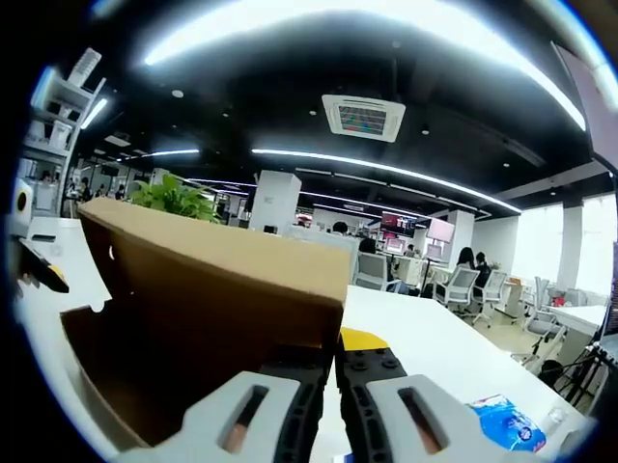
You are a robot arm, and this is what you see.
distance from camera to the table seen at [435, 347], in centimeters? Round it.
42 cm
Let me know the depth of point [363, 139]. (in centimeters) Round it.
299 cm
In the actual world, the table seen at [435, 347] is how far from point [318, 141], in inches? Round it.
139 in
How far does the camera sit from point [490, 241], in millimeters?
3982 mm
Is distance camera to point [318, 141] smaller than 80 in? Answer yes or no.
No
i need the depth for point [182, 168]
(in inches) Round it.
180 in
